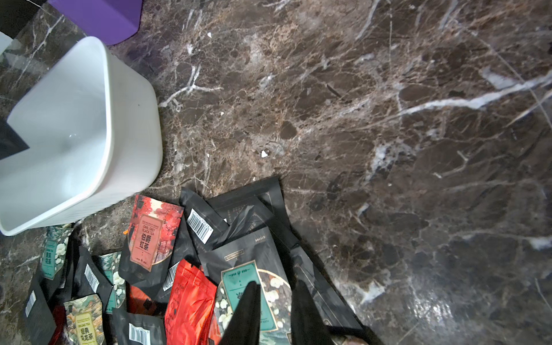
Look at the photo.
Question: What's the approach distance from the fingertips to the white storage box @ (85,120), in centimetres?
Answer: 22.2 cm

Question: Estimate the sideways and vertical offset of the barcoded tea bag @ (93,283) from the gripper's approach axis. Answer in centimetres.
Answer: Left: 22.6 cm, down: 13.1 cm

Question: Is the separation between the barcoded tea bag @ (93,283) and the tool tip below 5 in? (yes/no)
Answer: No

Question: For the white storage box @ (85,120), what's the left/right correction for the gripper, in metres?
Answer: Left: 0.276 m

